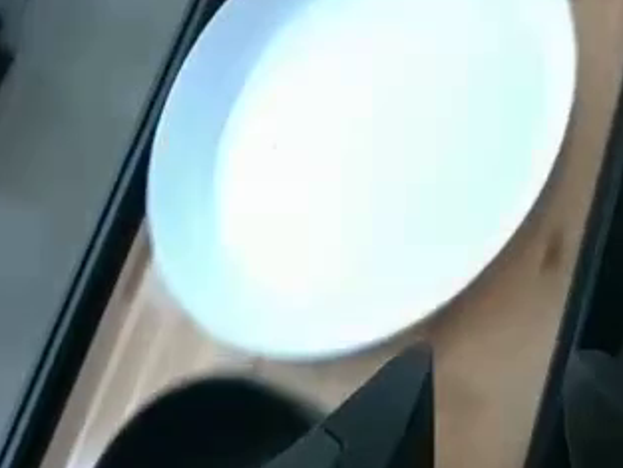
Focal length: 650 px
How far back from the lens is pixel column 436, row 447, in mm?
322 millimetres.
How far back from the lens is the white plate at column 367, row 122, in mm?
418 millimetres.
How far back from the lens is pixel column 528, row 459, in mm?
284 millimetres.
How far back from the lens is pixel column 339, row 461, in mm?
66 millimetres.
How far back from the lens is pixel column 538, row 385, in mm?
299 millimetres.
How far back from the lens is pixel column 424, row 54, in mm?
406 millimetres.
